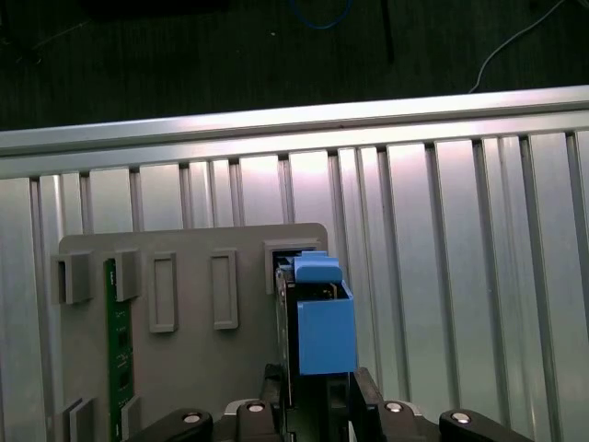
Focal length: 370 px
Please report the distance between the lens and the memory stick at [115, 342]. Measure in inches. 10.1 in
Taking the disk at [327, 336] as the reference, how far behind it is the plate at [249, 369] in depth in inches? 6.1 in
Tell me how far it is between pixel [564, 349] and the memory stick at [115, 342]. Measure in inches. 13.8 in
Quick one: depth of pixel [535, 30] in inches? 46.2 in
